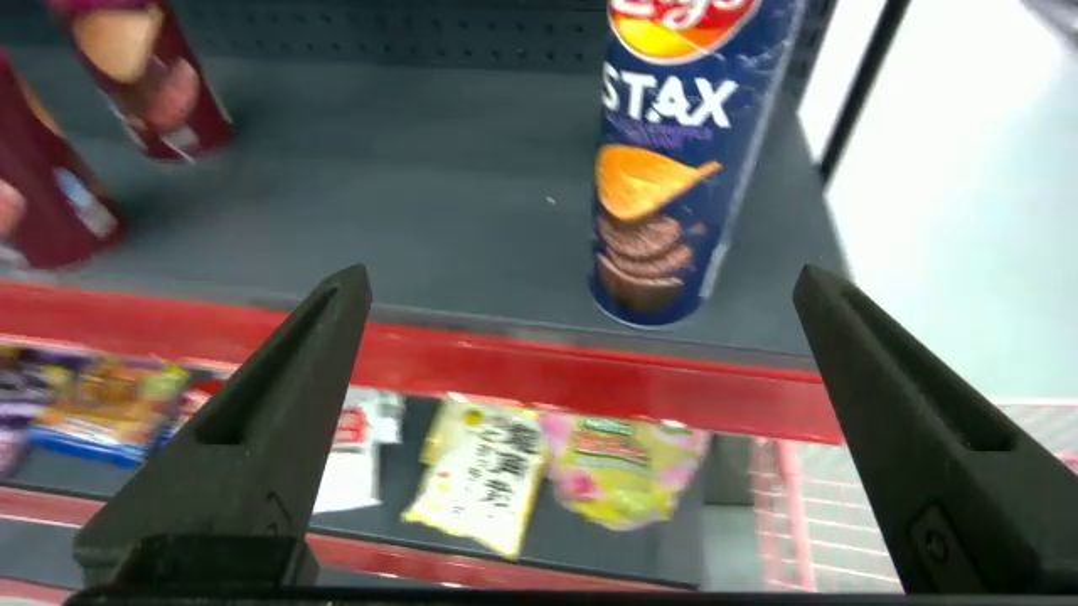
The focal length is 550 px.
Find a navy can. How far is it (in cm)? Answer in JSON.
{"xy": [698, 51], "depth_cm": 18.9}
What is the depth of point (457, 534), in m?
0.638
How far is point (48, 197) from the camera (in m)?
0.297
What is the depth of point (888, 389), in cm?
8.9
